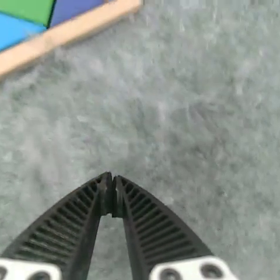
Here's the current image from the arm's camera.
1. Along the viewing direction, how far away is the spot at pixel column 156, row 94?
approximately 6.5 inches
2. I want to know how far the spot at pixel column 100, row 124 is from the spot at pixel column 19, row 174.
approximately 2.0 inches
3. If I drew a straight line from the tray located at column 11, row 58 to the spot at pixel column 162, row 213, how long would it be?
approximately 4.5 inches
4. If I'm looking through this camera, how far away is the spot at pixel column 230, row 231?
approximately 6.6 inches
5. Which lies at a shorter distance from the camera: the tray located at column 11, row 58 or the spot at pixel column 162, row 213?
the spot at pixel column 162, row 213
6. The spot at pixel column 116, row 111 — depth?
approximately 6.2 inches
